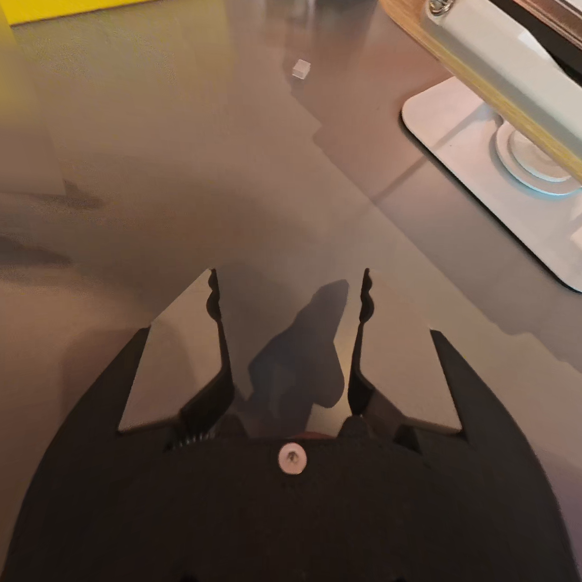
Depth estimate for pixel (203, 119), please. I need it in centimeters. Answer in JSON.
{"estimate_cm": 19.6}
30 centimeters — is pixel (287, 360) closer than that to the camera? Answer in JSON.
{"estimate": true}
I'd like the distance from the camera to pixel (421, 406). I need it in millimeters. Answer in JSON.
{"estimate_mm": 64}
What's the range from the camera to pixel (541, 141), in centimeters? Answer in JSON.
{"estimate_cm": 12.8}
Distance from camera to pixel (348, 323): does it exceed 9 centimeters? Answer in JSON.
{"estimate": true}
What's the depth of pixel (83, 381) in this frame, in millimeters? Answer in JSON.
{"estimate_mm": 132}
